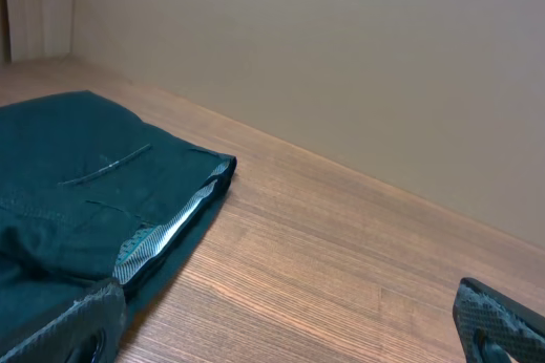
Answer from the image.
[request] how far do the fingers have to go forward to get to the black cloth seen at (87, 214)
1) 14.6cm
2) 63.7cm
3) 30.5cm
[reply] 1
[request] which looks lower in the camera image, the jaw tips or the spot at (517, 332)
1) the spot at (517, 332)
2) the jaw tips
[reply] 1
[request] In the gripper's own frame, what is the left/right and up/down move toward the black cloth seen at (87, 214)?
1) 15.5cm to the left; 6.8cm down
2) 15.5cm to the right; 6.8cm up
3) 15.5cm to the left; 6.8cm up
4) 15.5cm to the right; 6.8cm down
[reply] 1
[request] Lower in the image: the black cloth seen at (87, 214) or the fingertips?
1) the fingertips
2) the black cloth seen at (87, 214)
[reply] 1
